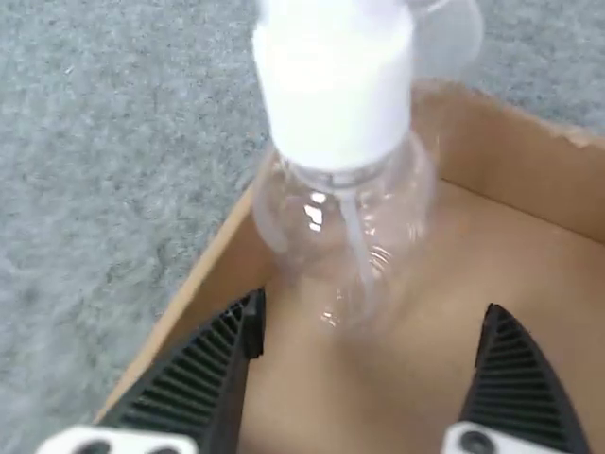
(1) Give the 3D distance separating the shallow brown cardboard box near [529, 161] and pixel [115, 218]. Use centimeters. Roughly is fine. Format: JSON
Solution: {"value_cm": 18}
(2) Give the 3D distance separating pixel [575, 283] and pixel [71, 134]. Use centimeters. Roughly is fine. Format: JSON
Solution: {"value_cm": 25}
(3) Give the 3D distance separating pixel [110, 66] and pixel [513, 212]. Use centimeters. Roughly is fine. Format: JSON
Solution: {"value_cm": 23}
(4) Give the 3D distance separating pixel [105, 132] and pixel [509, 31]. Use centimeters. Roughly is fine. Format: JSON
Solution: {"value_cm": 23}
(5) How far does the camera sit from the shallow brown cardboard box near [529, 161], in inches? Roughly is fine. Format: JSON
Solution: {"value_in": 7}
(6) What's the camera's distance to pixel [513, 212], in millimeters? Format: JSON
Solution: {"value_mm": 183}
